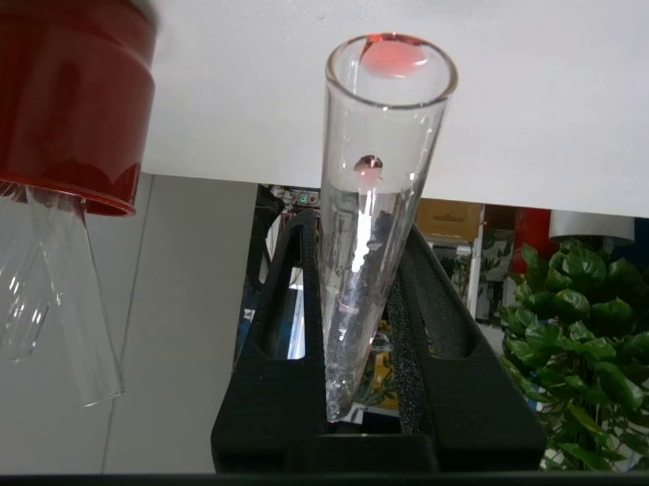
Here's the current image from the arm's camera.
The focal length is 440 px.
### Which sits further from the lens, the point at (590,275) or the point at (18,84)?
the point at (590,275)

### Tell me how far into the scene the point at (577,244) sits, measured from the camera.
228 cm

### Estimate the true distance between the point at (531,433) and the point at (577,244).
256 cm

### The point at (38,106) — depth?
16 cm

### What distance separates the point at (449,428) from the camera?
7 cm

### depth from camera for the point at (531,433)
7 cm

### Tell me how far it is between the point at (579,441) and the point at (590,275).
80 cm

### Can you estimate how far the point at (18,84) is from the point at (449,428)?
18 cm

